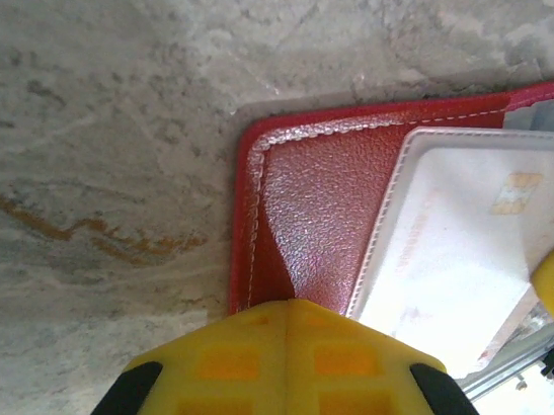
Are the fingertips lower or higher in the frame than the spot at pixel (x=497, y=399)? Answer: Higher.
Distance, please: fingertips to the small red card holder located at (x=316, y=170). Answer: 42mm.
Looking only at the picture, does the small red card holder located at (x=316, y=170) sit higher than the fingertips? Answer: Yes.
